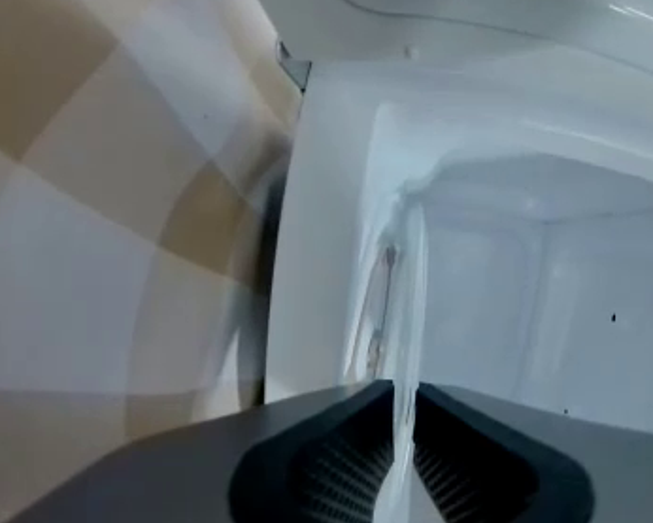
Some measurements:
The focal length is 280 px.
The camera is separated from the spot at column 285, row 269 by 10.1 cm.
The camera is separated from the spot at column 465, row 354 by 32.1 cm.
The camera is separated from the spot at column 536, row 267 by 28.2 cm.
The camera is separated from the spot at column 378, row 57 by 7.6 cm.
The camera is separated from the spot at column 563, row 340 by 22.3 cm.
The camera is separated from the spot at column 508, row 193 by 24.4 cm.
